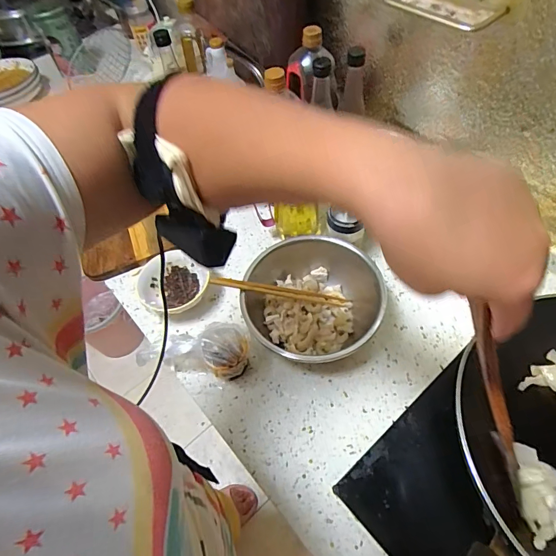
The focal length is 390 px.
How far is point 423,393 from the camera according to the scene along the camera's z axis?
1.850ft

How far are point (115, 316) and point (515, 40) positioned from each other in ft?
4.040

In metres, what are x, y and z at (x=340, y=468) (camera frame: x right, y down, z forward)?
(0.085, 0.260, 0.532)

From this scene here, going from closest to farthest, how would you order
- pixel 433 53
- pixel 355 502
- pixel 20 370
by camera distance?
pixel 20 370 → pixel 355 502 → pixel 433 53

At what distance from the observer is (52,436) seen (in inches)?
8.21

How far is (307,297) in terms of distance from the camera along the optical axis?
0.636m

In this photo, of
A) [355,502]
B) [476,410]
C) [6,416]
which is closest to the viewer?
[6,416]

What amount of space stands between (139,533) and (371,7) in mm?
818

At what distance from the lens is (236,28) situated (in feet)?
2.815

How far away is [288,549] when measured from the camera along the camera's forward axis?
1.121 metres

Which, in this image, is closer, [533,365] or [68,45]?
[533,365]

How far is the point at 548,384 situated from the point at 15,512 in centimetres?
54.9

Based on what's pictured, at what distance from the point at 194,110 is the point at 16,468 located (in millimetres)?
212

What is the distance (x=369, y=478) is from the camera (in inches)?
20.12

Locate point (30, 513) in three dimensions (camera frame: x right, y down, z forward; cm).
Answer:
(-11.6, 11.1, 18.4)

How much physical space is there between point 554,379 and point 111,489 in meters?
0.511

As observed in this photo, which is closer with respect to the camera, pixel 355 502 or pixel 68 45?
pixel 355 502

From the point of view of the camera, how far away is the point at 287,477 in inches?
20.94

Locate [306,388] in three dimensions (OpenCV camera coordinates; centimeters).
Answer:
(4.4, 16.9, 59.6)

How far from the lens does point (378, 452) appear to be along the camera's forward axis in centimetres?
52.7

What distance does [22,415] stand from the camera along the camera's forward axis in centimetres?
20.0

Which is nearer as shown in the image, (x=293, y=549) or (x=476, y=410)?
(x=476, y=410)

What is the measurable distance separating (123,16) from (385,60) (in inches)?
33.92
